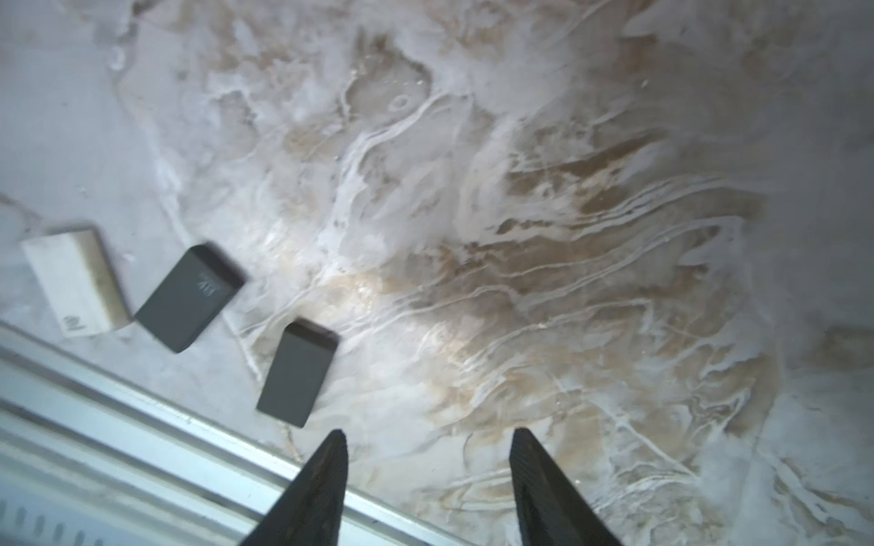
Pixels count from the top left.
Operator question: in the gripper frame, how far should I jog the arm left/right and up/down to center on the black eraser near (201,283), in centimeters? 10 cm left, 2 cm up
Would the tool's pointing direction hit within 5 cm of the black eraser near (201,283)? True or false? false
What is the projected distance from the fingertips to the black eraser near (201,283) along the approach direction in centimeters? 6 cm
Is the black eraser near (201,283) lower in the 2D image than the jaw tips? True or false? false
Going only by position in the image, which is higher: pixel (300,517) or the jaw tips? the jaw tips
